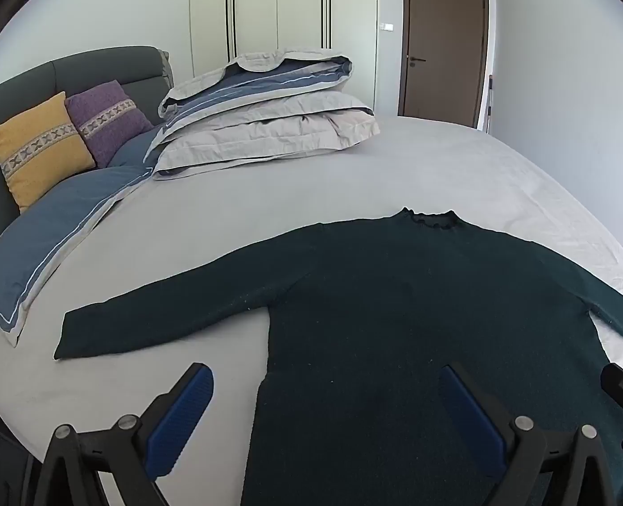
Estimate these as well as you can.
A string stretched from the point at (384, 337) to the dark green long-sleeved sweater at (413, 310) would measure 2.1 inches.
The camera is separated from the grey bed sheet at (368, 176) by 24.4 inches.
The folded duvet at (270, 109) is farther from the camera than the point at (437, 455) by 22.3 inches.
The dark green long-sleeved sweater at (413, 310) lies at roughly 11.0 inches from the camera.
The point at (526, 177) appears at a camera distance of 26.7 inches.
The distance between the lens and the point at (434, 102) is 83.4 inches.
When the point at (384, 337) and the point at (143, 203) are compared by distance to the camera, the closer is the point at (384, 337).
Between the point at (249, 281) and the point at (334, 319), the one that comes first in depth is the point at (334, 319).
